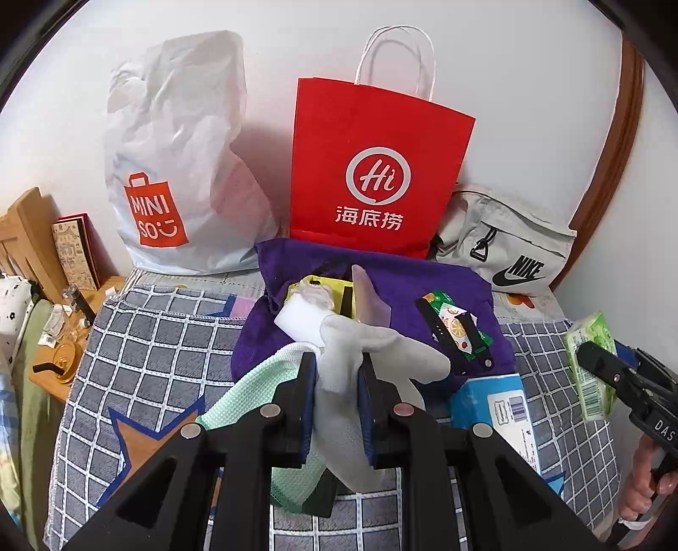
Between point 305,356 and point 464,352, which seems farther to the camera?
point 464,352

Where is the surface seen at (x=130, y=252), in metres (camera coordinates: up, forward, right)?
(0.069, 0.326, -0.335)

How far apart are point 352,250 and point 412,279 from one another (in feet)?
0.356

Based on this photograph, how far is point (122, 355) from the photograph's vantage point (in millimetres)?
245

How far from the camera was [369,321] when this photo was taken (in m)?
0.303

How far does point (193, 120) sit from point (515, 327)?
55.1cm

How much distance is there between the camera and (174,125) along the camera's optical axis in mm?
179

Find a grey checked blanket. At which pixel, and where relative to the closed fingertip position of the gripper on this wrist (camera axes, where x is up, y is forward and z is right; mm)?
[153, 356], offset (-42, 129, -225)

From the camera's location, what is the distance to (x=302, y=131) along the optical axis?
268mm

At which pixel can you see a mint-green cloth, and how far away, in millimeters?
(259, 390), 99 millimeters

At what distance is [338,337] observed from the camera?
10.6 centimetres

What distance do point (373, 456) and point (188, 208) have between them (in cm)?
28.5

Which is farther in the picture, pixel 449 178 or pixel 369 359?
pixel 449 178

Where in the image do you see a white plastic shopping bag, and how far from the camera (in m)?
(178, 140), 0.191 m

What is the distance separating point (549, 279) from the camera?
0.414 metres

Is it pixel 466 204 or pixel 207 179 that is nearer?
pixel 207 179

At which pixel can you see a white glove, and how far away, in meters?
[352, 373], 0.096 meters

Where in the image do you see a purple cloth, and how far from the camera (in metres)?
(424, 284), 0.407 metres

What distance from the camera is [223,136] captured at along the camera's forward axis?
8.24 inches

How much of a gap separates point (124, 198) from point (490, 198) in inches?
20.76

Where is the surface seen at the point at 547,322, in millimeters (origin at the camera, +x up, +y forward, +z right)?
(-58, 407, 443)

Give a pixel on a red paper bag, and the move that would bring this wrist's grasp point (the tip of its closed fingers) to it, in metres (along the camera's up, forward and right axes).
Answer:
(377, 170), offset (0.194, 0.173, 0.055)

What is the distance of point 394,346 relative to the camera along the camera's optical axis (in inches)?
4.86
